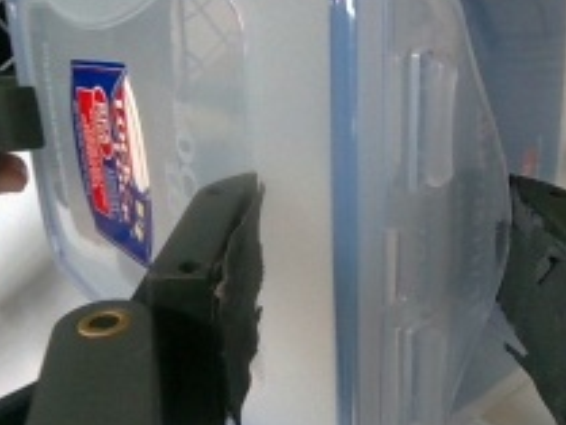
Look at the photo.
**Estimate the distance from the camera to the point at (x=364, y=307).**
8.7cm.

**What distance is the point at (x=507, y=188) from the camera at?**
9.8cm.

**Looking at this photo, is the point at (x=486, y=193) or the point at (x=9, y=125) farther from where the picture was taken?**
The point at (x=9, y=125).

